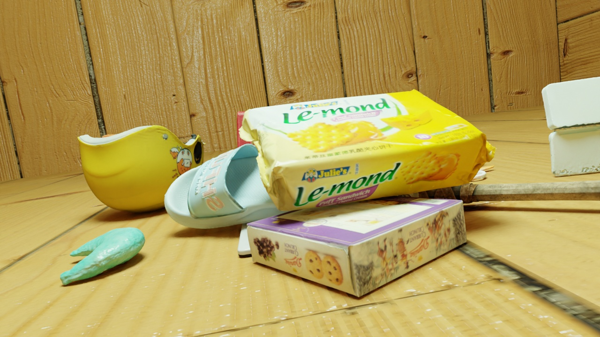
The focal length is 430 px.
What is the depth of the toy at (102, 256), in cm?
47.5
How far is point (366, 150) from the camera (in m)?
0.428
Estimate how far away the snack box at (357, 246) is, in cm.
39.9
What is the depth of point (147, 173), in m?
0.727
